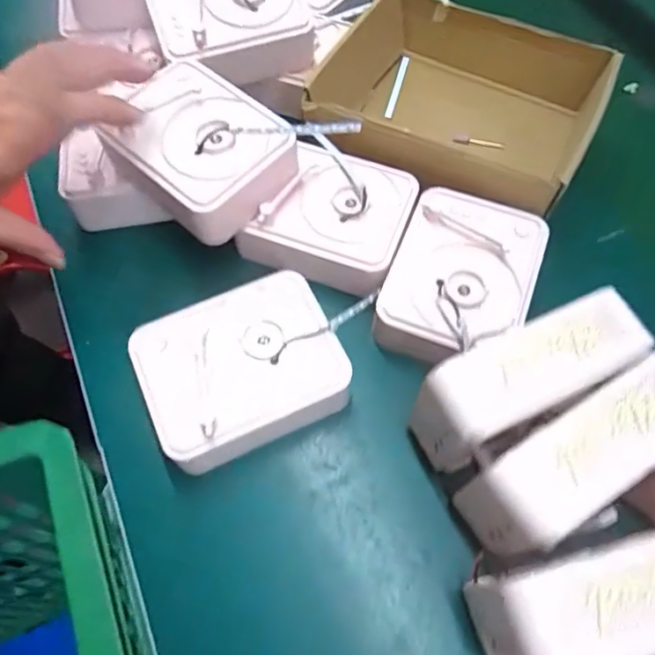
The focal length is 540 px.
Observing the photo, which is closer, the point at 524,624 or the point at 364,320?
the point at 524,624

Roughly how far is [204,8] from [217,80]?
3.22 inches

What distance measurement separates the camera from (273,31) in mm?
436

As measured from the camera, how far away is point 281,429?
361 millimetres

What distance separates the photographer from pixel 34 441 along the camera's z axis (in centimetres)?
28.9

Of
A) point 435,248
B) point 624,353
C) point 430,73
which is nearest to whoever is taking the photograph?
point 624,353

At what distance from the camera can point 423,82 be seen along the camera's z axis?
555mm

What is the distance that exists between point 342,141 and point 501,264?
0.15m

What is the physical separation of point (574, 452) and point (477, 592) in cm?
9.5

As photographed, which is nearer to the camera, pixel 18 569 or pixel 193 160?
pixel 193 160

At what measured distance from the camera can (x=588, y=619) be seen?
235 millimetres

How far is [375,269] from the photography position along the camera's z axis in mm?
384

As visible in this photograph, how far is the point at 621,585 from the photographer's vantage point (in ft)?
0.79

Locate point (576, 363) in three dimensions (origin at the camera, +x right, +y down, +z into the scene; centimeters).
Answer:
(13.2, 1.9, 28.7)

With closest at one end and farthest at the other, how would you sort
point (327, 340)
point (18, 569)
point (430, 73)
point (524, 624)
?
1. point (524, 624)
2. point (327, 340)
3. point (18, 569)
4. point (430, 73)

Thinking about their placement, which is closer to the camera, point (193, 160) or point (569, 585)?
point (569, 585)

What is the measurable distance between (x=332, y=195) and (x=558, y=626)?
0.31 m

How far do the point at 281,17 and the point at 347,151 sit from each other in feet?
0.42

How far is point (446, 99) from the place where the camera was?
0.56 m

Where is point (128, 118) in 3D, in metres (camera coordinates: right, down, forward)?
(-0.120, -0.126, 0.326)

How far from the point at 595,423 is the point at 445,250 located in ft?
0.54

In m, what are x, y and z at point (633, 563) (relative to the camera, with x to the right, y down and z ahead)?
(0.136, 0.105, 0.242)

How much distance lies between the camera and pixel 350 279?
0.40 meters
